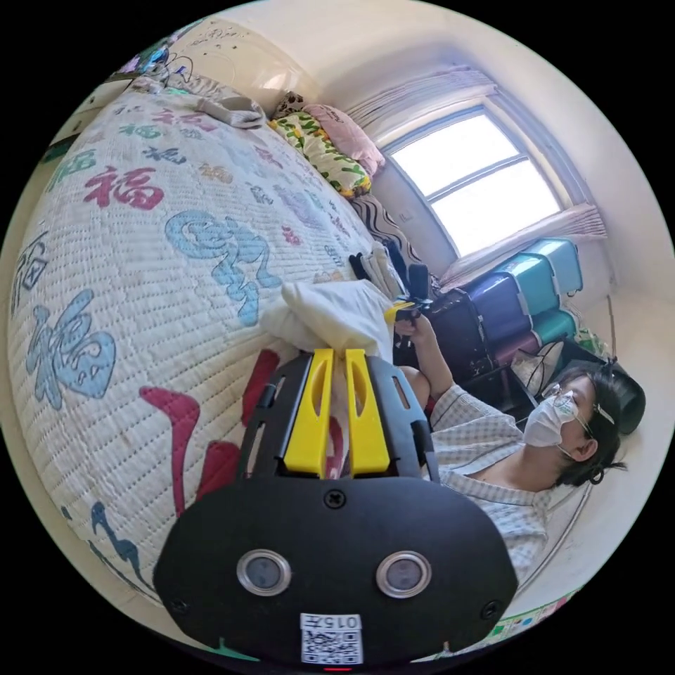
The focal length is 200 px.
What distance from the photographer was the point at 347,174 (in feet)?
3.44

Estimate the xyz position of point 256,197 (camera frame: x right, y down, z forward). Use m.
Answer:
(-0.157, -0.270, 0.286)

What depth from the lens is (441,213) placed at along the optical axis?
148.8 cm

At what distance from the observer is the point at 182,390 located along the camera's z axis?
109mm

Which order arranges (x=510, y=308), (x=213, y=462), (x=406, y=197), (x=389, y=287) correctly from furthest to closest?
1. (x=406, y=197)
2. (x=510, y=308)
3. (x=389, y=287)
4. (x=213, y=462)

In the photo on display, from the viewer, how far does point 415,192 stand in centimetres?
139.2

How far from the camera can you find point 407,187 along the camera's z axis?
1.39 meters

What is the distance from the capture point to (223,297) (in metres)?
0.17

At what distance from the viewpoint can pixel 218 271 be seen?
180mm

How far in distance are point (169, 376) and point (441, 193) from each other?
2.25 meters

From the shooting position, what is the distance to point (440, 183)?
138.8cm

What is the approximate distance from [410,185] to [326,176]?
858 mm

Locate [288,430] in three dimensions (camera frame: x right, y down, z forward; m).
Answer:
(-0.021, 0.034, 0.071)

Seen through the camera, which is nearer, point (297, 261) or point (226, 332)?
point (226, 332)

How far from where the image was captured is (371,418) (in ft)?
0.25

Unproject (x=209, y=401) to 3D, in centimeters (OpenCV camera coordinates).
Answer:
(-9.6, 4.2, 12.1)

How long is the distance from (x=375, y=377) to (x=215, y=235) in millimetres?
247

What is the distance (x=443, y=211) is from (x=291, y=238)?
1895 millimetres

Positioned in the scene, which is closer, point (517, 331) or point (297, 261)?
point (297, 261)

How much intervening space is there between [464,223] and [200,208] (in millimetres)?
2069

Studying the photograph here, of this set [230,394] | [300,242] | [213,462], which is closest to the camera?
[213,462]

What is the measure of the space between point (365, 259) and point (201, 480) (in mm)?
581

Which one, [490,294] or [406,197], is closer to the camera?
[490,294]
